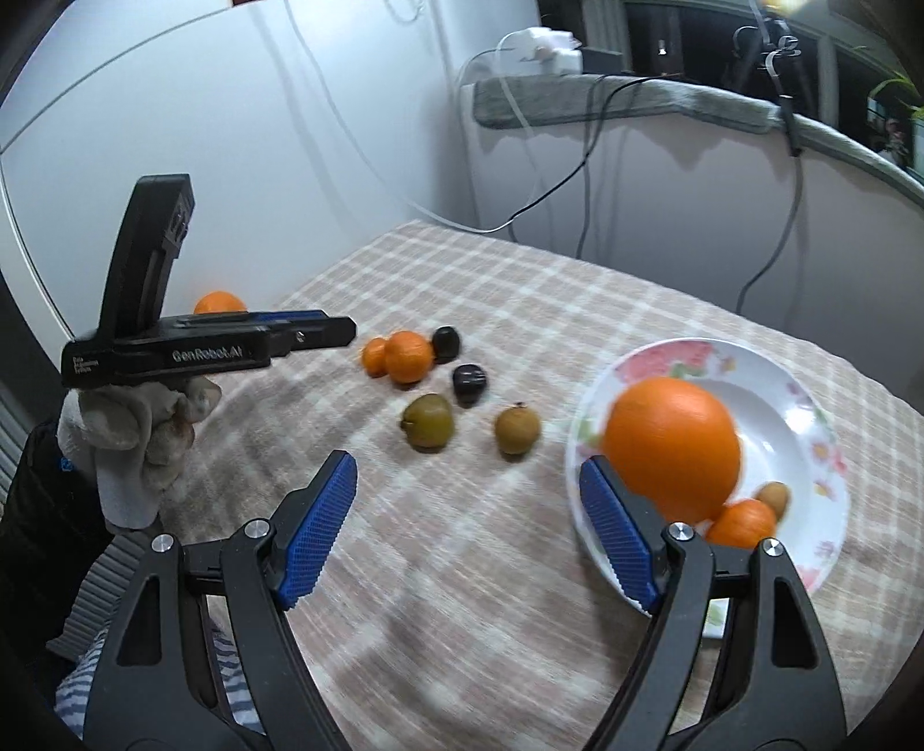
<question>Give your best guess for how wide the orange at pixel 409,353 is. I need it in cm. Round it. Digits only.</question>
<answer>4</answer>
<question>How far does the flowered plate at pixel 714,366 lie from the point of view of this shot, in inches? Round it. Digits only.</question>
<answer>7</answer>
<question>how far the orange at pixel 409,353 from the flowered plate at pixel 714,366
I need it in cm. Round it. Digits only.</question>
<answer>21</answer>
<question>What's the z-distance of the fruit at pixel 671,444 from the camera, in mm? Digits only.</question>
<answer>121</answer>
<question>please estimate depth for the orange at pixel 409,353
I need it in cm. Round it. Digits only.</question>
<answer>25</answer>
